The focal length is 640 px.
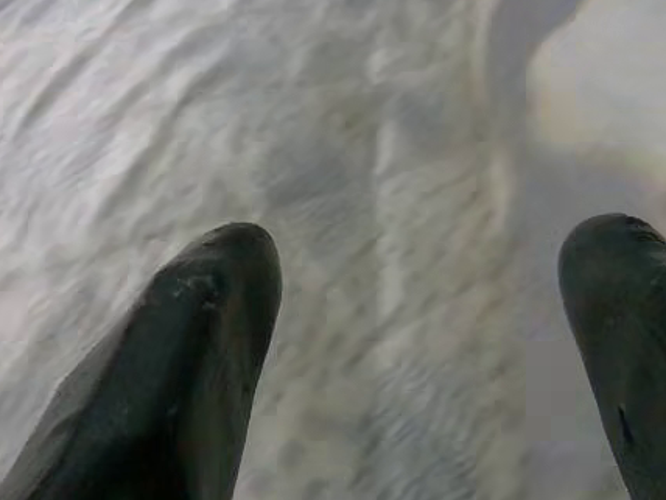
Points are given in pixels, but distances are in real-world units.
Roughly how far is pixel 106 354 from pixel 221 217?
0.941 feet

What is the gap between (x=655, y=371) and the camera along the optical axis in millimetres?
70

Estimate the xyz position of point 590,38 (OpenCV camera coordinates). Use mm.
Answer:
(132, -109, 312)

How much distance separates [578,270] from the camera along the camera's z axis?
9.7 centimetres

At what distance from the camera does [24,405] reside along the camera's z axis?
0.257m

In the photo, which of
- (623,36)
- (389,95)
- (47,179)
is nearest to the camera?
(623,36)

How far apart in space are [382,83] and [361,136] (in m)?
0.080

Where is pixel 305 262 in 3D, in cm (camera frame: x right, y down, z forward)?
(-1.4, 0.7, 34.4)

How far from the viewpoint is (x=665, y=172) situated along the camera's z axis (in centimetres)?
23.5

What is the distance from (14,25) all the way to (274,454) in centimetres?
34.7

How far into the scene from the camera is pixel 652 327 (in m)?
0.070

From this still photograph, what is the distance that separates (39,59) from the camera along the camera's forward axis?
16.33 inches

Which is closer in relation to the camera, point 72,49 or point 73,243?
point 73,243

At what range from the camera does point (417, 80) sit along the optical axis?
20.16 inches

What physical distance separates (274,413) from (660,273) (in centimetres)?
22.2

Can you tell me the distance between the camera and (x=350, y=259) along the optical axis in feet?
1.163

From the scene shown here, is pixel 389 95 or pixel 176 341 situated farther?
pixel 389 95

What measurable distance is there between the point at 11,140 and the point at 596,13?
1.071ft

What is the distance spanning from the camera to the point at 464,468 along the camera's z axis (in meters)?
0.275

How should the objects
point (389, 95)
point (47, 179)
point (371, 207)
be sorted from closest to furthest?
point (47, 179), point (371, 207), point (389, 95)

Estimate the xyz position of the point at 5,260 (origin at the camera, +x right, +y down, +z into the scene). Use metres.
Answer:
(-0.148, 0.005, 0.301)

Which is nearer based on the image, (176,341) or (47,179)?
(176,341)
